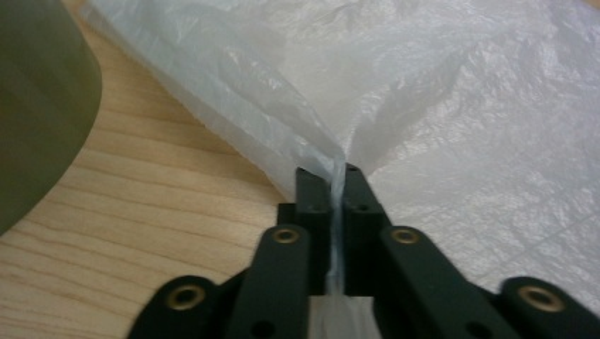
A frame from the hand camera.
Looking at the spot at pixel 72,324 and the spot at pixel 57,19, what sits nearer the lens is the spot at pixel 72,324.
The range from the camera to the spot at pixel 180,195 is one hundred nineteen millimetres.
The spot at pixel 78,102 appears at a camera distance of one hundred twenty-nine millimetres.
From the lens, the spot at pixel 74,271 is about one hundred six millimetres away.
The z-distance from the camera to the spot at pixel 129,280 is one hundred three millimetres.
From the lens, the spot at pixel 47,137 is about one hundred nineteen millimetres away.
distance from the spot at pixel 78,102 to the spot at pixel 47,137 is roughly twenty millimetres
